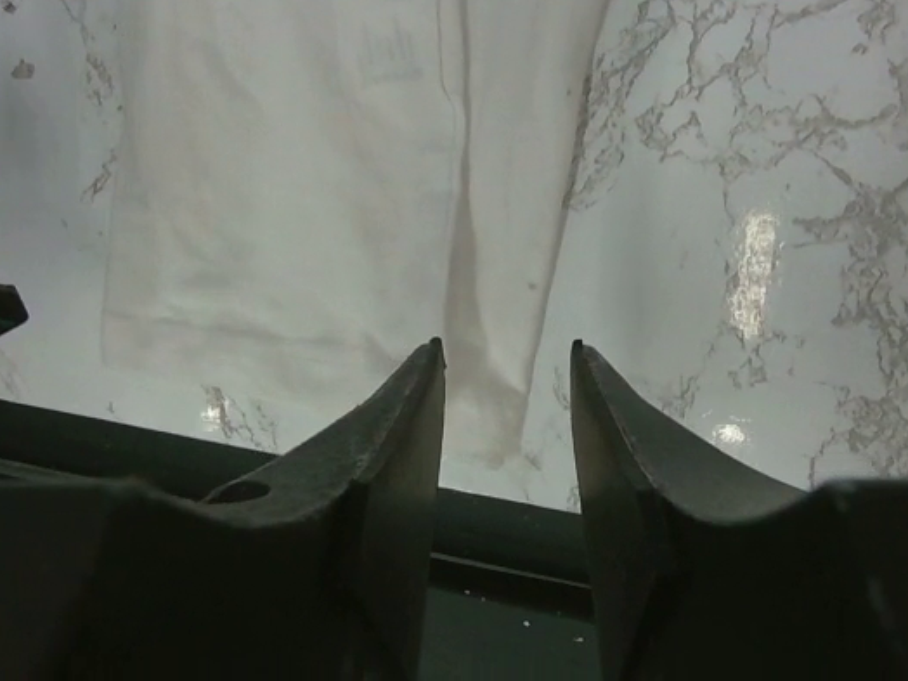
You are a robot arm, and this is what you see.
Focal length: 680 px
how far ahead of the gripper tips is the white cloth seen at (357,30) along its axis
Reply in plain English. The white cloth seen at (357,30) lies ahead of the gripper tips, along the gripper axis, by 13.6 cm.
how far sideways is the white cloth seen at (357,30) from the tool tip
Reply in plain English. The arm's lateral step to align the jaws with the white cloth seen at (357,30) is 5.2 cm to the left.
